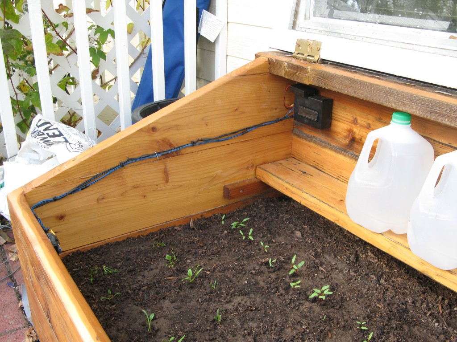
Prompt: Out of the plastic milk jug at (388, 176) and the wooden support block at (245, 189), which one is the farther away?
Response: wooden support block

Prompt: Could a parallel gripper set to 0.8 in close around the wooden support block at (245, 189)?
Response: No

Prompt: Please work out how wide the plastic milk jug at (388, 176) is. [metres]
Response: 0.143

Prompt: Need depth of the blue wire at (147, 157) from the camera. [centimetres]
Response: 140.6

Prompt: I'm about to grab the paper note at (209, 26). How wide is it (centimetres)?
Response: 9.5

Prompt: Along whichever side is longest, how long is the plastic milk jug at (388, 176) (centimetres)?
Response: 25.5

